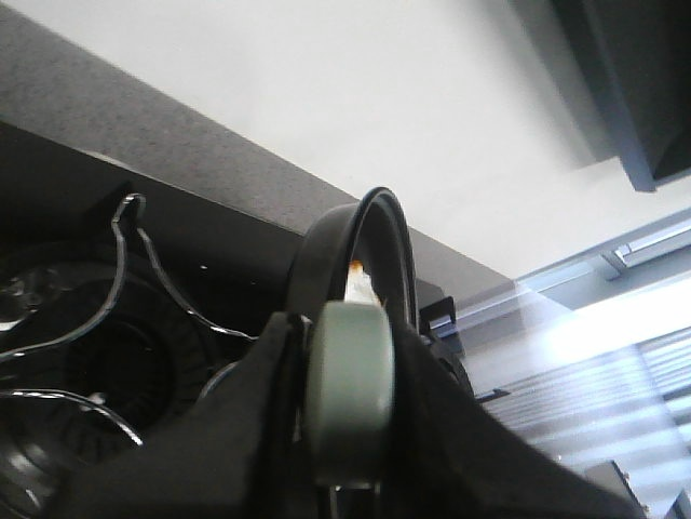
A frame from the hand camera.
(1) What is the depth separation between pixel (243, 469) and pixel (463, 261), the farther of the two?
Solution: 95.3 cm
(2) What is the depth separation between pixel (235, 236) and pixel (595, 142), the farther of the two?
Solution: 24.7 cm
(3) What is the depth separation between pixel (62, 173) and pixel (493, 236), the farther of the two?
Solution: 60.4 cm
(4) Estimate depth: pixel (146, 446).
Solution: 6.6 cm
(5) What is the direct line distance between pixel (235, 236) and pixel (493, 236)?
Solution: 60.2 cm
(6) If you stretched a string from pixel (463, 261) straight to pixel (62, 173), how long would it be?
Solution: 78.0 cm
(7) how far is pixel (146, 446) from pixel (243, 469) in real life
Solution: 1.4 cm
